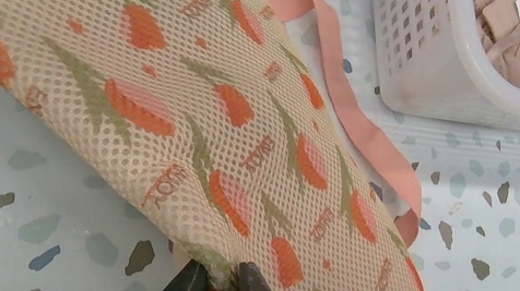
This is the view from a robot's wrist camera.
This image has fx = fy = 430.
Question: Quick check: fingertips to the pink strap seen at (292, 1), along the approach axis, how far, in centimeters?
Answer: 20.8cm

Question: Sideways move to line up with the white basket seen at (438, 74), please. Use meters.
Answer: 0.111m to the right

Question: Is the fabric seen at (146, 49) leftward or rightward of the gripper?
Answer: left

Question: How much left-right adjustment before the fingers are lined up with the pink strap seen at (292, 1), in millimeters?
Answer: 40mm to the right

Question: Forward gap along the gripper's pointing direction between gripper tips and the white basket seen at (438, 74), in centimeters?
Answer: 12.0cm

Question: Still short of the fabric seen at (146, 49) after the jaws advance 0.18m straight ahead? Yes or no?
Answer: no

